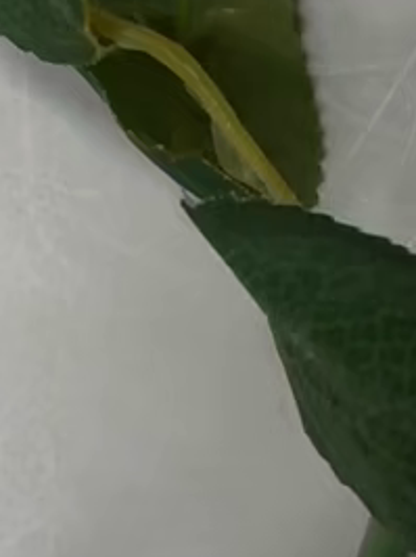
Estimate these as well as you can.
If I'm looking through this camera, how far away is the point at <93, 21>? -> 0.085 m
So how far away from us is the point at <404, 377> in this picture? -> 0.060 m
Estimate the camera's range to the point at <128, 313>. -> 0.109 m
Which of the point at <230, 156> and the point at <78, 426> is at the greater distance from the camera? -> the point at <78, 426>
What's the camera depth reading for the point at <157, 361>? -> 0.109 m
